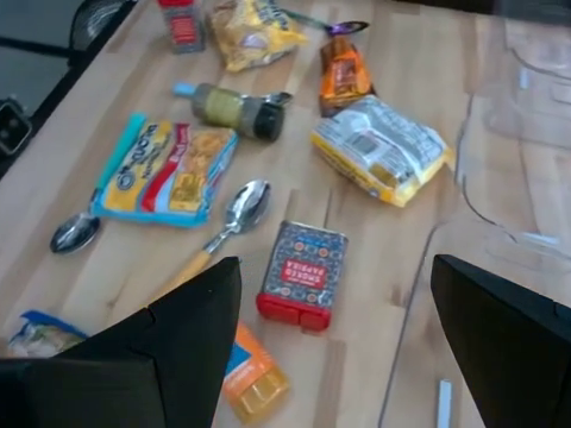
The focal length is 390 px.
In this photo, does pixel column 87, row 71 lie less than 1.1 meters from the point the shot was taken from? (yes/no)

Yes

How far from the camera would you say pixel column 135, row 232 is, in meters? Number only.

0.409

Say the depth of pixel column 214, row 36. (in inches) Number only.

22.6

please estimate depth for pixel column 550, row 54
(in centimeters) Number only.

56.0

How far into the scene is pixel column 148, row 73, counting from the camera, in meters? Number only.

0.535

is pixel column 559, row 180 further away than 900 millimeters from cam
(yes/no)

No

